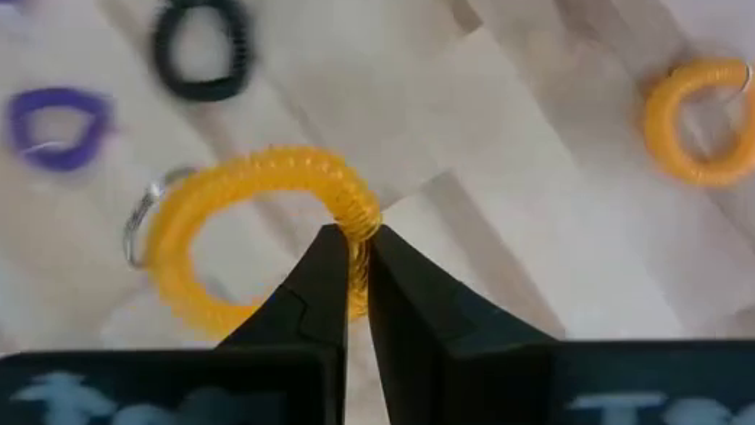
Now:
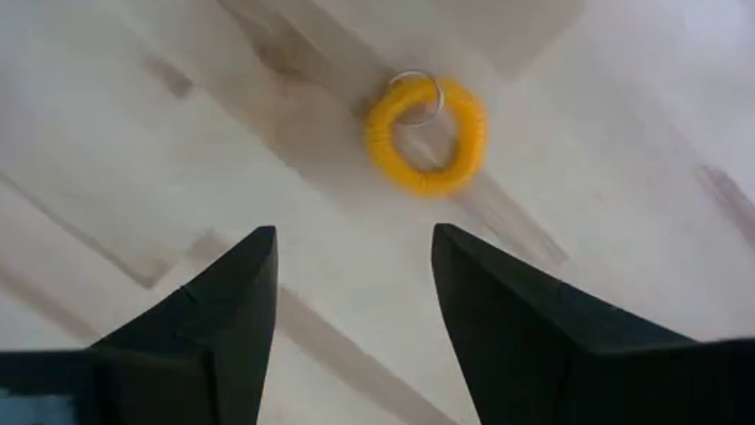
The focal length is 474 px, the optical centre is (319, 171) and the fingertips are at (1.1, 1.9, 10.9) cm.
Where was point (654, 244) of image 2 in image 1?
out of view
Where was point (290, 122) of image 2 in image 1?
[565, 79]
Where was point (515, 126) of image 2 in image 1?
out of view
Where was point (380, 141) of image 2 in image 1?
[660, 117]
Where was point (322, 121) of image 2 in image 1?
[598, 84]
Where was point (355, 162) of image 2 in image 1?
[620, 133]
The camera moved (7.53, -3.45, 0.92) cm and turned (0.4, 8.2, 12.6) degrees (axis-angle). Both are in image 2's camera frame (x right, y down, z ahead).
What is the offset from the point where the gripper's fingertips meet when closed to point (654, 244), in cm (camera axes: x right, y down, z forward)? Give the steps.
Match in image 1: out of view, so can't triangulate
Depth by eye ≈ 21.9 cm
Right of the camera ≈ 15.7 cm
Down from the camera ≈ 3.4 cm
From the fingertips = (right, down, depth) − fingertips = (15.7, 3.4, 21.9) − (1.1, 1.9, 10.9) = (14.6, 1.5, 11.0) cm
Would closing now pinch that exact spot? no
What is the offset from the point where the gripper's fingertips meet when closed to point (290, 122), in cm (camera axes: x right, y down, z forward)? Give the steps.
Match in image 1: (565, 79)
Lens distortion: small
Corrected for the turn = (565, 79) rotated by (-0.4, -8.2, -12.6) degrees = (461, 46)
Disparity in x = 461 − 290 = 171 px
Pixels from centre = 461 − 319 = 142 px
Depth = (focal length × move right − pixels from centre × move ahead) / disparity = (474 × 7.53 − 142 × 0.92) / 171 = (3569.22 − 130.64) / 171 = 3438.58 / 171 = 20.1 cm
Right of the camera = (x − centre x) × depth / focal length = (290 − 319) × 20.1 / 474 = -1.2 cm
Down from the camera = (y − centre y) × depth / focal length = (122 − 171) × 20.1 / 474 = -2.1 cm
From the fingertips = (right, down, depth) − fingertips = (-1.2, -2.1, 20.1) − (1.1, 1.9, 10.9) = (-2.3, -4.0, 9.2) cm
Would closing now pinch that exact spot? no
